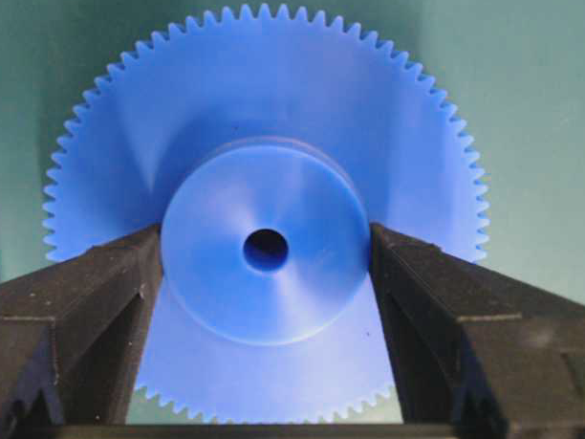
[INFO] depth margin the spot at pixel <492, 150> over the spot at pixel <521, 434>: 10.0 centimetres
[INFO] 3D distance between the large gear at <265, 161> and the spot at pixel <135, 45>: 5.6 centimetres
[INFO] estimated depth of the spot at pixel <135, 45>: 17.1 centimetres
